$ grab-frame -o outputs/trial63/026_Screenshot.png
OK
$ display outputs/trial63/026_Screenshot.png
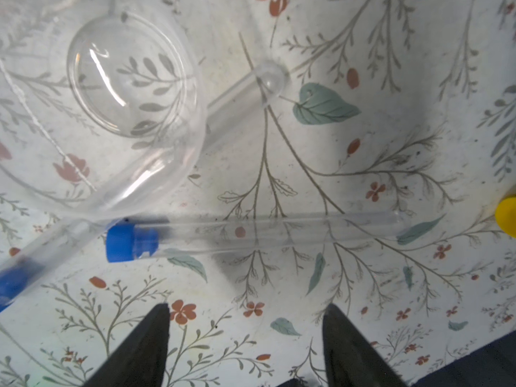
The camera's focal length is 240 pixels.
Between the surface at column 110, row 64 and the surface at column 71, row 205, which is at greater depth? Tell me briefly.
Farther: the surface at column 71, row 205
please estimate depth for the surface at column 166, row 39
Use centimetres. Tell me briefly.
That's 8.3 centimeters.
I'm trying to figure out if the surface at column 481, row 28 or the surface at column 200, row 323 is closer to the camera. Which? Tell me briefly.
Looks like the surface at column 481, row 28.
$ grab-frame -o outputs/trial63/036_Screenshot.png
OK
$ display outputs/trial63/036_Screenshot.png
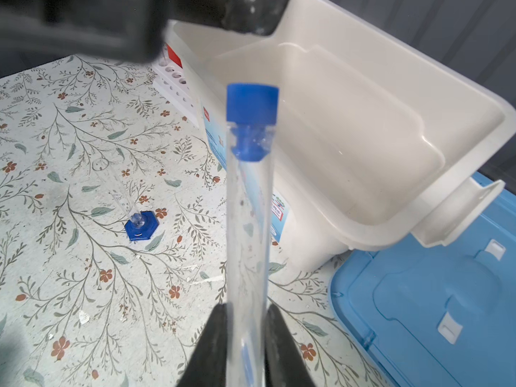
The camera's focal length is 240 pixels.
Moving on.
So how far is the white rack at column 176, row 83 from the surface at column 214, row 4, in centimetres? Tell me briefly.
Straight line: 38.3 centimeters.
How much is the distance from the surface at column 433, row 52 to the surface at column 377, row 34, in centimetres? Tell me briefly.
They're about 18.5 centimeters apart.
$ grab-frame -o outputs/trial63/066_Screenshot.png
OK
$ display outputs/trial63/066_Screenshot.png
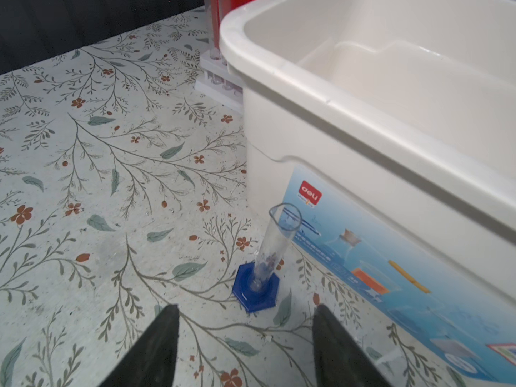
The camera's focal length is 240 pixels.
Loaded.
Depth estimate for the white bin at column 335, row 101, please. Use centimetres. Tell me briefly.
10.1 centimeters or so.
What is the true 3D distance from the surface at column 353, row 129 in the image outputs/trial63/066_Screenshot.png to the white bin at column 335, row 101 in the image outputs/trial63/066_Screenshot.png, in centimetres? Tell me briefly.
Just about 1.4 centimeters.
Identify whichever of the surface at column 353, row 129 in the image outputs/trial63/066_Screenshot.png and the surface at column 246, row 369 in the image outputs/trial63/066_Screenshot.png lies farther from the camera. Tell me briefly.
That would be the surface at column 246, row 369 in the image outputs/trial63/066_Screenshot.png.
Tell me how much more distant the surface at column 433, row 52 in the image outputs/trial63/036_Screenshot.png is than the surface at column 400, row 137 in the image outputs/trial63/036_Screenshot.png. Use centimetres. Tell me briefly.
The surface at column 433, row 52 in the image outputs/trial63/036_Screenshot.png is farther by 8.0 centimeters.
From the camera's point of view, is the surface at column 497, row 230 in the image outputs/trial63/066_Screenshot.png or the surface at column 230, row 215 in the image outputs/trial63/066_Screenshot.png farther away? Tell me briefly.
It's the surface at column 230, row 215 in the image outputs/trial63/066_Screenshot.png.
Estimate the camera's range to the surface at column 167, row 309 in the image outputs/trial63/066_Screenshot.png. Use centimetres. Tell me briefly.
9.0 centimeters, roughly.
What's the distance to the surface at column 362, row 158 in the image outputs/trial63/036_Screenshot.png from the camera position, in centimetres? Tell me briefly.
It's 38.5 centimeters away.
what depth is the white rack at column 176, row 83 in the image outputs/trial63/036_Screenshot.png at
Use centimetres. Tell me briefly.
It's 41.1 centimeters away.
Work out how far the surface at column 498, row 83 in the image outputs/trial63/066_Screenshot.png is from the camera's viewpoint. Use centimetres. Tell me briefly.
The camera is 23.6 centimeters from the surface at column 498, row 83 in the image outputs/trial63/066_Screenshot.png.
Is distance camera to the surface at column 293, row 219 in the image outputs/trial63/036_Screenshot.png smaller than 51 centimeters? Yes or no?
Yes.
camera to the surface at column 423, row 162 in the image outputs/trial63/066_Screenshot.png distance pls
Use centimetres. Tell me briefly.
9.3 centimeters, roughly.
